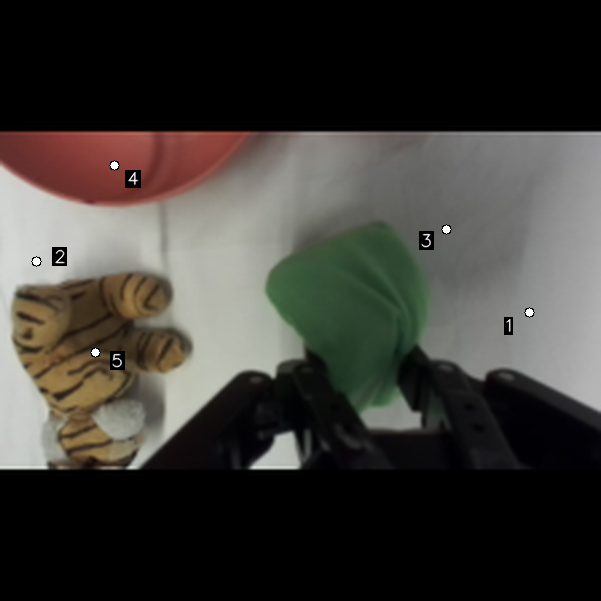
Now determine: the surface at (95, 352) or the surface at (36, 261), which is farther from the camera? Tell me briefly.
My answer is the surface at (36, 261).
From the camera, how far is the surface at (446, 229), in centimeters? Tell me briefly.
Approximately 19.6 cm.
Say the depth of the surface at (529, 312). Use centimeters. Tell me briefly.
About 20.1 cm.
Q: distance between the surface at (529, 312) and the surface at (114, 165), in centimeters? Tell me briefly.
That's roughly 26.4 cm.
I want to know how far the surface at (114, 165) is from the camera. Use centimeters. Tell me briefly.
It's roughly 18.6 cm from the lens.
